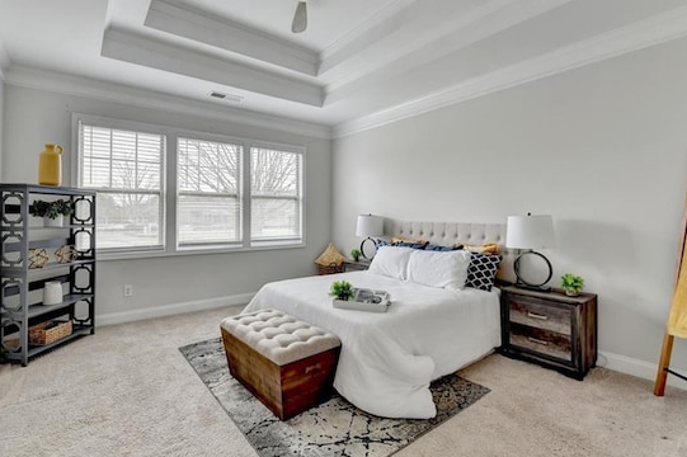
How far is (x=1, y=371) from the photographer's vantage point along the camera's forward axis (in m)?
2.80

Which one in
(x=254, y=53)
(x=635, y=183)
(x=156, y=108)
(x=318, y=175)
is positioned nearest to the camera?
(x=635, y=183)

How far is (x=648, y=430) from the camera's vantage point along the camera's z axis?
2.16 meters

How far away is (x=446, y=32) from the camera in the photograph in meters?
3.10

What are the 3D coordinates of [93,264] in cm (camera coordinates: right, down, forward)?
(-260, 37, 368)

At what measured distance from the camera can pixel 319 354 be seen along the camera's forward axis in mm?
2326

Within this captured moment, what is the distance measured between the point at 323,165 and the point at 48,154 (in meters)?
3.57

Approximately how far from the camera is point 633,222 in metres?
2.87

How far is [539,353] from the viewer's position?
304 centimetres

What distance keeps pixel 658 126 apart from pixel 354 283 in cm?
278

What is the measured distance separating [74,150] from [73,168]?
19cm

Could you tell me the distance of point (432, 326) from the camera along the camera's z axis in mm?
2680

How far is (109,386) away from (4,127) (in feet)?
9.12

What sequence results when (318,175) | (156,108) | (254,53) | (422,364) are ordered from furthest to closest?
(318,175) → (156,108) → (254,53) → (422,364)

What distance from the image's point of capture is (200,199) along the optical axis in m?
4.69

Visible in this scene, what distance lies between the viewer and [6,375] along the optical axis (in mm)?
2742

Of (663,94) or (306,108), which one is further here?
(306,108)

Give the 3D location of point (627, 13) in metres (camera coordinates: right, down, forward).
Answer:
(2.07, -1.57, 2.58)

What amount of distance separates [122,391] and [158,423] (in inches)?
22.8

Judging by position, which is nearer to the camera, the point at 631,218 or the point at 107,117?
the point at 631,218

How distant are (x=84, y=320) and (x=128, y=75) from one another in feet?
8.59

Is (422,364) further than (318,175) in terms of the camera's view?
No

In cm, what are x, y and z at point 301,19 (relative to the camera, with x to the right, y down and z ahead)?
(-32, -159, 266)
